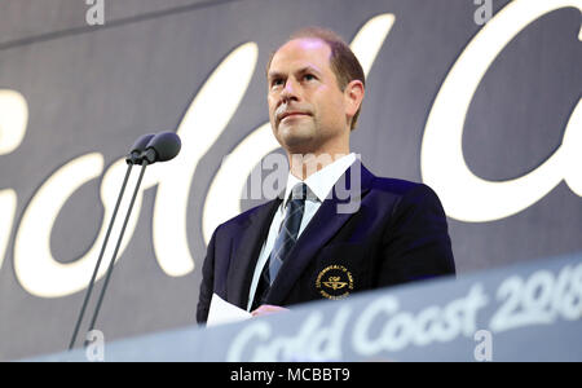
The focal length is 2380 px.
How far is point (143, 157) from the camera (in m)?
4.069
